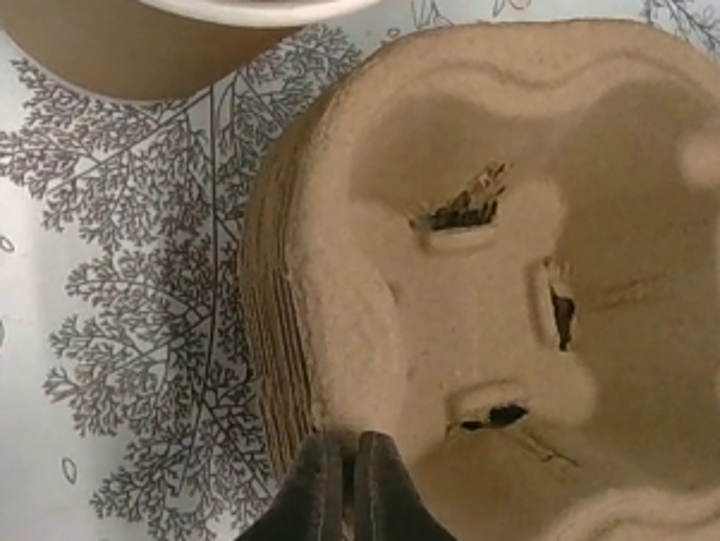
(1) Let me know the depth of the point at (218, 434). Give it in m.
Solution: 0.215
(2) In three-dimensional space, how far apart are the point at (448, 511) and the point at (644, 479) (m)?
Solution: 0.039
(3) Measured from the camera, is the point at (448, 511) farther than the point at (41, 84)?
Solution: no
